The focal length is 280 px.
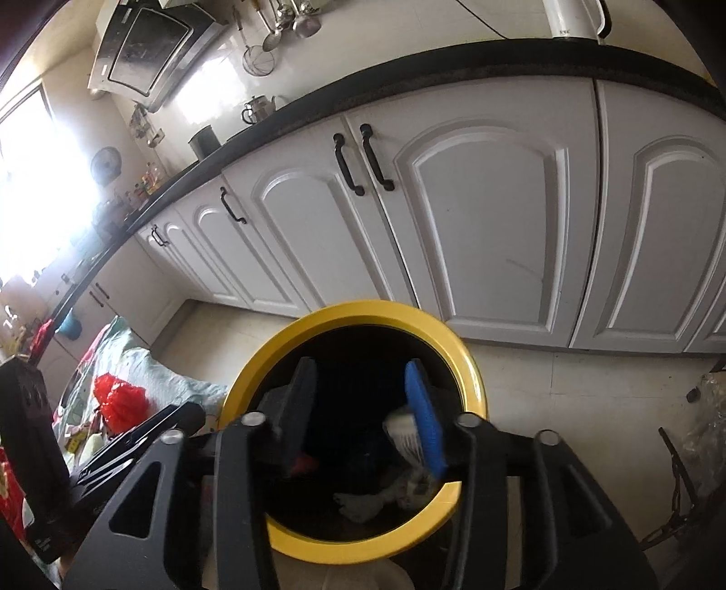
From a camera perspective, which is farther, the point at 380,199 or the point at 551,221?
the point at 380,199

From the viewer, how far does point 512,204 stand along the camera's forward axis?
0.38 metres

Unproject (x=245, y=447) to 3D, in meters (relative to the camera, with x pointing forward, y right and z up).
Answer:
(0.063, -0.031, -0.041)

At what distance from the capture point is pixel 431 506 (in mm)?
151

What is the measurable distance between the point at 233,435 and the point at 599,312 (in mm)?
645

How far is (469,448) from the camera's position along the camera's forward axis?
67 millimetres

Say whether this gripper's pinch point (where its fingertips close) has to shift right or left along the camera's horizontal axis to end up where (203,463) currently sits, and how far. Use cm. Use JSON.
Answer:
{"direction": "left", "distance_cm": 4.9}

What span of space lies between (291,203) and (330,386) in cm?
42.2

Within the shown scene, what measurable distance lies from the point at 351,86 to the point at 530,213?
0.34 meters

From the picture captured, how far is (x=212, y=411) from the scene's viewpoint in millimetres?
257

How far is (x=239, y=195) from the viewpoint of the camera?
64.1cm

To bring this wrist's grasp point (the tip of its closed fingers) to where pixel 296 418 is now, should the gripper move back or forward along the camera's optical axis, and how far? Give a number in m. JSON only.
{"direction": "back", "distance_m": 0.042}

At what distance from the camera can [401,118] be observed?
1.163ft

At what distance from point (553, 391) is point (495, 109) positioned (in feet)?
2.13

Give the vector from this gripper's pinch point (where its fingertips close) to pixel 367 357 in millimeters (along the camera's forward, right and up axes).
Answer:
(216, 7, -39)

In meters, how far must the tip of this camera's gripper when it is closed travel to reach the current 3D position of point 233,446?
0.08

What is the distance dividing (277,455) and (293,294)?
0.87 metres

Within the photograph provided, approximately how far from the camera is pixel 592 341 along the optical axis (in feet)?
1.58

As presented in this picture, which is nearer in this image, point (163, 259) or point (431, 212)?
point (431, 212)

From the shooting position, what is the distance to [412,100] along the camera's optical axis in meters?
0.32

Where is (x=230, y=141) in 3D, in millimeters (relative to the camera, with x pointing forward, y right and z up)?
(490, -283, 341)

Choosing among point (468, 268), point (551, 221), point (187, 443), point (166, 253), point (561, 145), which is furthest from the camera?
point (166, 253)

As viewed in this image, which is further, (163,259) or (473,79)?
(163,259)

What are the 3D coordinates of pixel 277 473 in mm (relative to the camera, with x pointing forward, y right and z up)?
(66, -24, -50)

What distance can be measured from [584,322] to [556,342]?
10.7 cm

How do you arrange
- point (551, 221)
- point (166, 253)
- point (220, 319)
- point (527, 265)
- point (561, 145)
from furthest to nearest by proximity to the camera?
point (220, 319)
point (166, 253)
point (527, 265)
point (551, 221)
point (561, 145)

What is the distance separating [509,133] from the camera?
29.8 centimetres
